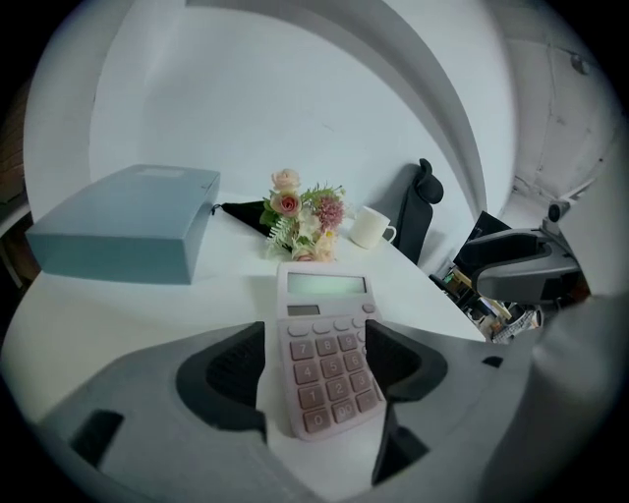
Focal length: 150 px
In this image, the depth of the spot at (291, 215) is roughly 8.2 in.
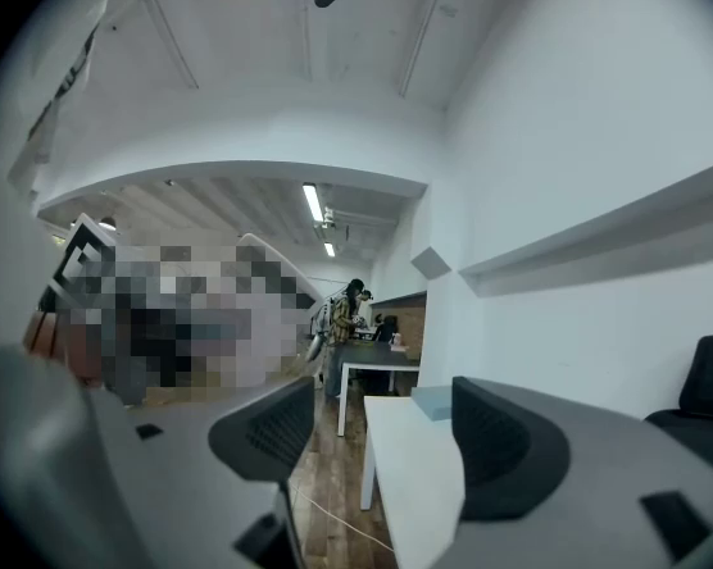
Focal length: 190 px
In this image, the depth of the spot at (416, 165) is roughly 49.9 in.
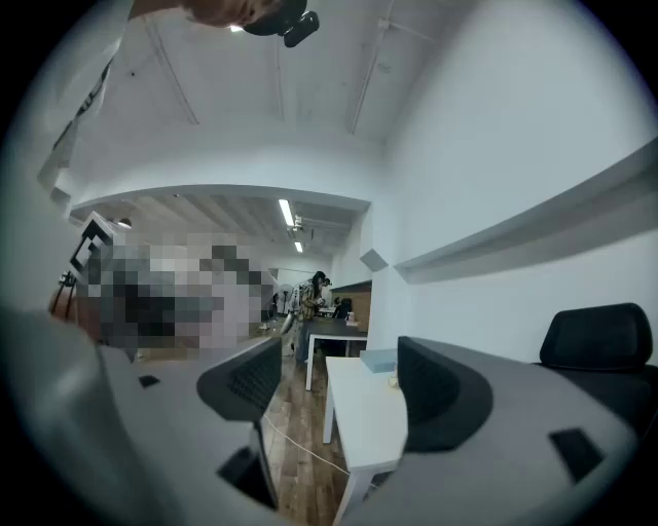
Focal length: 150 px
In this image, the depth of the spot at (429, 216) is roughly 33.0 in.
